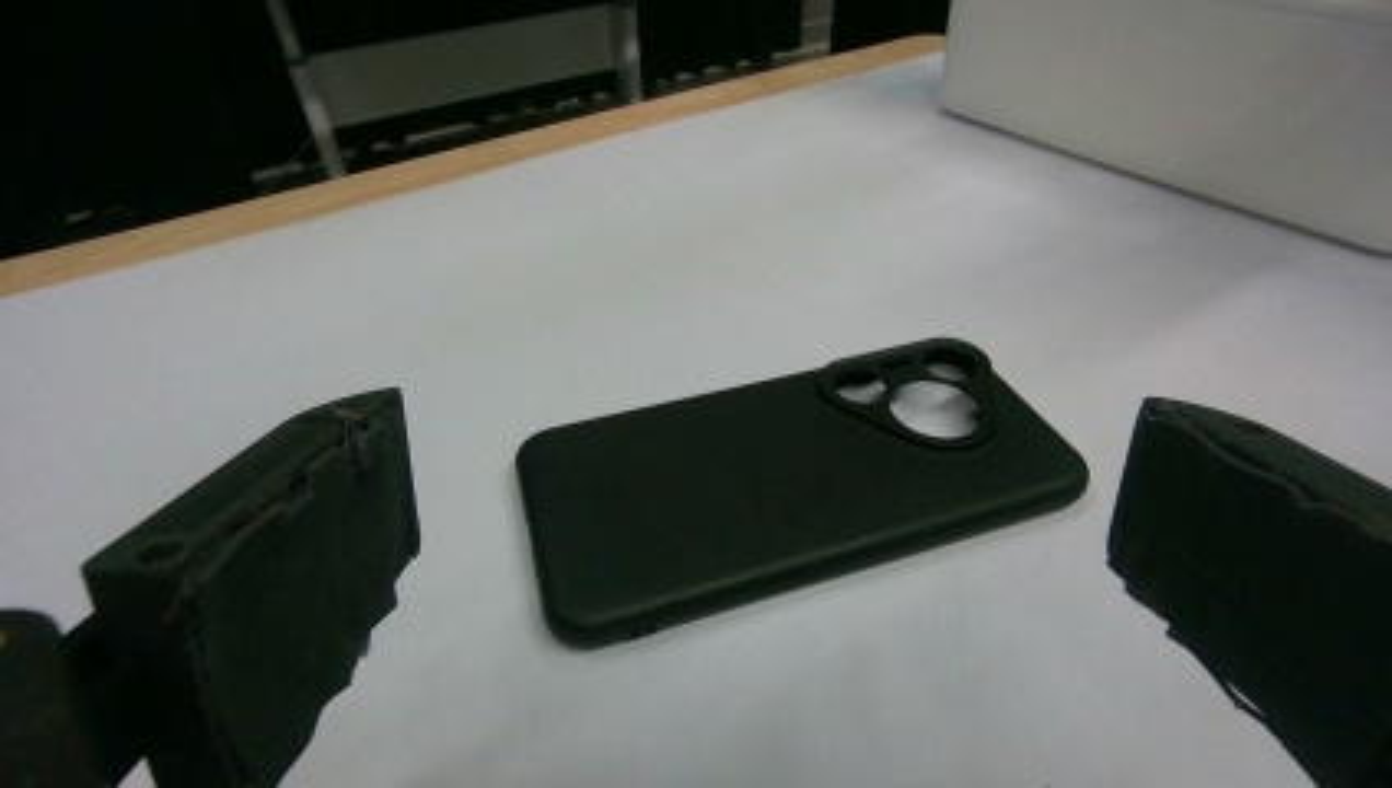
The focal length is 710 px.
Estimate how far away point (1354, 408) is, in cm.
24.2
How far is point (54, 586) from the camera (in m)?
0.192
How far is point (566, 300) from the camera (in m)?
0.302
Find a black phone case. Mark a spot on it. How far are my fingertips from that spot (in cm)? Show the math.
Where the fingertips would meet: at (761, 436), depth ≈ 11.2 cm
Black phone case: at (714, 500), depth ≈ 20.1 cm
Forward = object depth − fingertip depth = 20.1 − 11.2 = 8.9 cm
Right of the fingertips ≈ -0.5 cm
Down from the fingertips ≈ 2.4 cm
Total distance = √(forward² + right² + down²) = √(8.9² + (-0.5)² + 2.4²) = 9.2 cm
